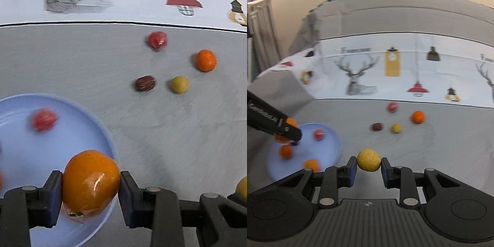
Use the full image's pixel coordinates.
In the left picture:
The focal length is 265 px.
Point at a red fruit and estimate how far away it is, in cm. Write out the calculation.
Position in the image: (44, 119)
Edge pixels: (34, 129), (52, 111)
Apparent span = √((52 − 34)² + (129 − 111)²) = 25 px
Real span ≈ 3.2 cm
Depth = focal length × real span ÷ apparent span = 265 × 3.2 ÷ 25 = 33.9 cm
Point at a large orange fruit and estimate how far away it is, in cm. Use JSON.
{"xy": [91, 184], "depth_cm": 13.1}
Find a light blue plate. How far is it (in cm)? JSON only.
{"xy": [14, 125], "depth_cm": 32.6}
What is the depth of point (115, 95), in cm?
37.4
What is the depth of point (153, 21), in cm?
46.2
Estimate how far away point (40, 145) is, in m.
0.318
